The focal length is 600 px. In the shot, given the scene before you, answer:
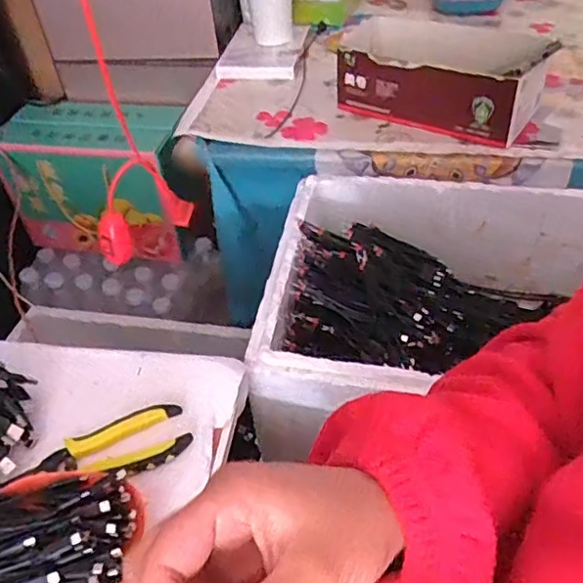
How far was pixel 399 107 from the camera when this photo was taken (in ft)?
2.626

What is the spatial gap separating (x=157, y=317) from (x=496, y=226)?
57.1 centimetres

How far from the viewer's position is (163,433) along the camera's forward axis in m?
0.518

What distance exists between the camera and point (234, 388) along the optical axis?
552 millimetres

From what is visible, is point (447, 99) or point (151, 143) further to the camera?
point (151, 143)

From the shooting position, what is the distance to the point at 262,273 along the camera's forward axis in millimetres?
938

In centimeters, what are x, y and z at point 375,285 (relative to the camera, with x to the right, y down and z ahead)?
(9.1, -0.7, 65.7)

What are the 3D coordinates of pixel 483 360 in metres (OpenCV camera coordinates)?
(0.119, 0.043, 0.374)

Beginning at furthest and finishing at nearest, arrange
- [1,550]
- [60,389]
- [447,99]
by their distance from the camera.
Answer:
1. [447,99]
2. [60,389]
3. [1,550]

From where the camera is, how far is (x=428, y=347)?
0.638 meters

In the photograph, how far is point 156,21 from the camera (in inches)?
37.60

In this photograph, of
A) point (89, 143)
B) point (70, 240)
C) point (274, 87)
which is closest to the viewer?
point (274, 87)

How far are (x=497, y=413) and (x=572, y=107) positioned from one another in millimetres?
639

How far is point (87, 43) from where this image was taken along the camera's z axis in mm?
996

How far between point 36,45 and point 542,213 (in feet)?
2.864

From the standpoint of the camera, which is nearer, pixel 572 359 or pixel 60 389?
pixel 572 359

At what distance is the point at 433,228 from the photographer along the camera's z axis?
82.8 centimetres

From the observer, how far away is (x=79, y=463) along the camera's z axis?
504 millimetres

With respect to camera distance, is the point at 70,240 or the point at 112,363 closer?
the point at 112,363

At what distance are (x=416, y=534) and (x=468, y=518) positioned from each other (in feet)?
0.078

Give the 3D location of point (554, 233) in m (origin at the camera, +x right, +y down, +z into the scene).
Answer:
(0.342, -0.076, 0.787)

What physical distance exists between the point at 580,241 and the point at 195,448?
1.865ft

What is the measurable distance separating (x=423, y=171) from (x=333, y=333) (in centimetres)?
26.4
